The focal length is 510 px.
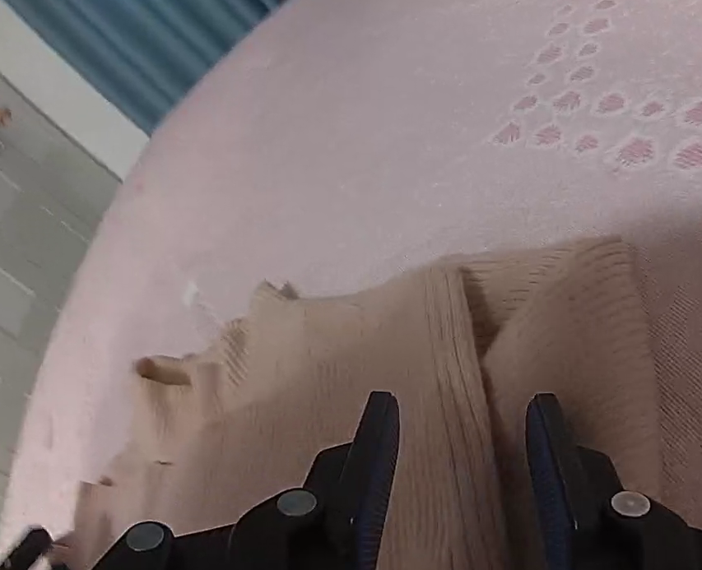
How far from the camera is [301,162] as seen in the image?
1.292 feet

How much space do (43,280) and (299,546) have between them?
2.105 metres

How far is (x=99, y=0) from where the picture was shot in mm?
1670

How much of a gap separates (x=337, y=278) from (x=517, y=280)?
4.65 inches

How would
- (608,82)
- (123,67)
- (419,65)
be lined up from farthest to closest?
(123,67) > (419,65) > (608,82)

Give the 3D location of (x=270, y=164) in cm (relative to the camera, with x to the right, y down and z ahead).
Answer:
(-7.5, -10.6, 44.7)

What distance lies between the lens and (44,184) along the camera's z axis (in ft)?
6.455

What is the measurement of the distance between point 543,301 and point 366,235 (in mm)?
132

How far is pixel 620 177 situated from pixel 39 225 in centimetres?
223.6

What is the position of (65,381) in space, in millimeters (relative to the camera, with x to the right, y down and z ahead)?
(-412, 132, 633)

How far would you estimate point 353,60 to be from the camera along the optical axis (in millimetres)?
469

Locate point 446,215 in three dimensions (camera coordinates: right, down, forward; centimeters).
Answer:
(4.3, -3.2, 23.0)

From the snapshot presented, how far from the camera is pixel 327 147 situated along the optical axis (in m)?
0.375

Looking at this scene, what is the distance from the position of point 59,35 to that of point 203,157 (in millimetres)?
1757

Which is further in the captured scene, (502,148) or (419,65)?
(419,65)

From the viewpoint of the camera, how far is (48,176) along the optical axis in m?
1.992

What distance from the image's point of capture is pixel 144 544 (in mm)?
74

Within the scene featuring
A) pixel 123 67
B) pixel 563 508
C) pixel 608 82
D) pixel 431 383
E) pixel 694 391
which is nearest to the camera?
pixel 563 508

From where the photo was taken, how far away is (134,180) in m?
1.137

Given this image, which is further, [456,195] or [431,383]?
[456,195]

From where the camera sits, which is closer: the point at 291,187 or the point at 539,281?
the point at 539,281

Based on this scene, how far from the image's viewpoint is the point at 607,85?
20.1 centimetres

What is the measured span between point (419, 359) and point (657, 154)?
118 millimetres
